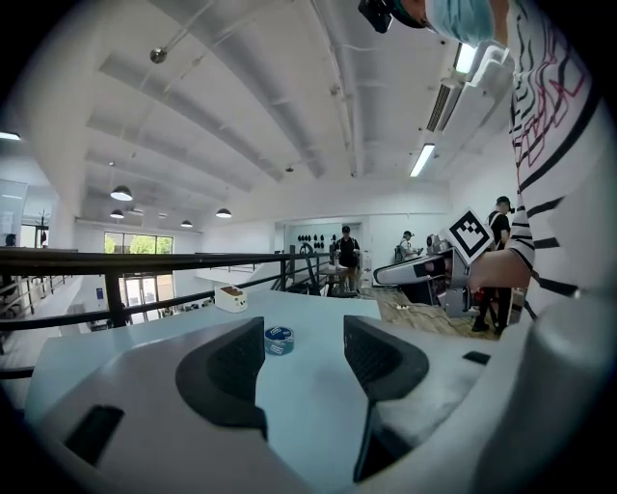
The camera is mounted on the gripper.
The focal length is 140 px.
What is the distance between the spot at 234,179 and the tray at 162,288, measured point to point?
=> No tray in this image.
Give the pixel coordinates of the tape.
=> 279,339
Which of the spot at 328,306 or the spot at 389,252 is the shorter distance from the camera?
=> The spot at 328,306.
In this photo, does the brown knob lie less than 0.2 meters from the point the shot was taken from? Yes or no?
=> Not in this picture.
